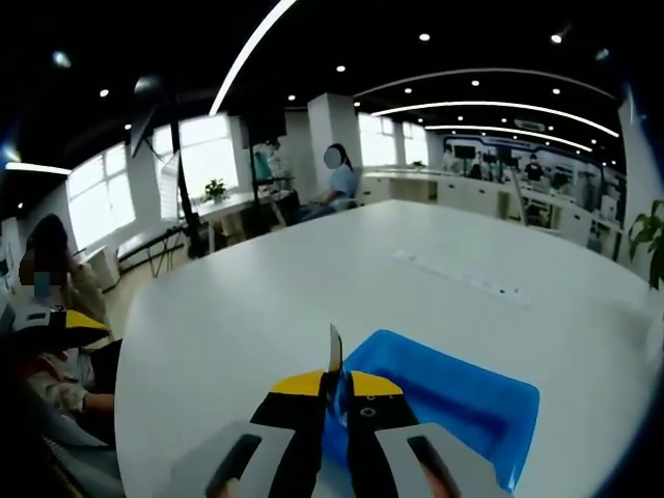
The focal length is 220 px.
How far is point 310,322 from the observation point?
29.8cm

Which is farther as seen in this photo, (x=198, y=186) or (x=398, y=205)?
(x=198, y=186)

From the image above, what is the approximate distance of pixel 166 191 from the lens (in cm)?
63.1

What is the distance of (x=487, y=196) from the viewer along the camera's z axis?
1.87 m

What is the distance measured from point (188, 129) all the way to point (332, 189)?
3.28 m

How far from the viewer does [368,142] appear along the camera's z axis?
4.54 m

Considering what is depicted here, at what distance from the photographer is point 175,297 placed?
1.281ft

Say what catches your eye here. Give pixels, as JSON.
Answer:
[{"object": "tweezers", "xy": [335, 354]}]

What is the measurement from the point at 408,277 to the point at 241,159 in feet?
14.00

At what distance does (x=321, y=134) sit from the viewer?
349.9cm

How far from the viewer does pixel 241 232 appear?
2606 mm

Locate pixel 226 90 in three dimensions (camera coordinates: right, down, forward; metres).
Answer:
(-1.692, -2.717, 2.300)

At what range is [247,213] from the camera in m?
2.32

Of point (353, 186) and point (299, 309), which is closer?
point (299, 309)

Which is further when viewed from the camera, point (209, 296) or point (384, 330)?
point (209, 296)

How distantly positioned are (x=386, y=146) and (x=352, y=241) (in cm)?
523.6

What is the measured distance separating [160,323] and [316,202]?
2.12 meters

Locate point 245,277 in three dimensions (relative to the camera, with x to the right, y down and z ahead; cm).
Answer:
(-19.3, 2.8, 44.5)
